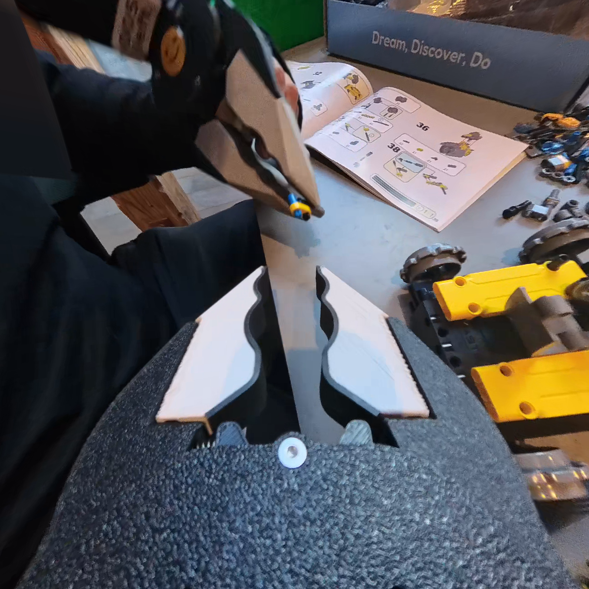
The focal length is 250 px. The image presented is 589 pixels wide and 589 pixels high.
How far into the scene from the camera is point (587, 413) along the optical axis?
4.47 inches

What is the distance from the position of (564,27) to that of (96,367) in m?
0.52

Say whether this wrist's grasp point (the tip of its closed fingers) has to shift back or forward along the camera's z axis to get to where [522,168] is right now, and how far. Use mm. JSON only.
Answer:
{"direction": "forward", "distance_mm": 68}

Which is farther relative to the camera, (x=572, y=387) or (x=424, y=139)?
(x=424, y=139)

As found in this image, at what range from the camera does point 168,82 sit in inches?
6.91

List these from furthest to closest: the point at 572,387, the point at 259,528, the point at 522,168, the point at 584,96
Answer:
the point at 584,96 > the point at 522,168 > the point at 572,387 > the point at 259,528

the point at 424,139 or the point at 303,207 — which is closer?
the point at 303,207

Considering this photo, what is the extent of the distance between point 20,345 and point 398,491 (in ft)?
0.74

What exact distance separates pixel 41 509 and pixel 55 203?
1.077ft

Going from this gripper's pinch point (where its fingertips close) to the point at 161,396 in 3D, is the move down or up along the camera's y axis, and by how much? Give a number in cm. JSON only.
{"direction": "down", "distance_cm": 4.1}

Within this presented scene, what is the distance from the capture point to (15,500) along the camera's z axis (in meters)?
0.14

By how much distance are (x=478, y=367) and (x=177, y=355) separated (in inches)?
5.17

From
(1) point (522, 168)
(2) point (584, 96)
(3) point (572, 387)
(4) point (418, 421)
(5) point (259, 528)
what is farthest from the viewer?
(2) point (584, 96)

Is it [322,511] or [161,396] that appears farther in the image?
[161,396]

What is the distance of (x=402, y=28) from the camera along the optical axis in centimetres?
28.5

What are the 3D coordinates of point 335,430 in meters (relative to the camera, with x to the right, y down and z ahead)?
(0.024, 0.081, 0.147)

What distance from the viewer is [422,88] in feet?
0.98

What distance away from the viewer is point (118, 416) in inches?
2.44

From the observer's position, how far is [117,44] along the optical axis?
0.15 metres

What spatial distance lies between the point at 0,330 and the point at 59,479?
10.1cm

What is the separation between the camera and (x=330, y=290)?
11.3cm

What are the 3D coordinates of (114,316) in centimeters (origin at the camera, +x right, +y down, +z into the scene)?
(-16.5, 2.0, 22.6)

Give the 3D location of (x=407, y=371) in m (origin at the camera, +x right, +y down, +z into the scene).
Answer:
(0.034, 0.023, 0.075)

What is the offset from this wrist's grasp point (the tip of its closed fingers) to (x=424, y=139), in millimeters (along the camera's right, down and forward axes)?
(131, -142, 95)

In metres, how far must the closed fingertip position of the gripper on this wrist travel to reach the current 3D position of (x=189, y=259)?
0.26

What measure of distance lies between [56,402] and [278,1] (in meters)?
0.54

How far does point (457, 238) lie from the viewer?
7.72 inches
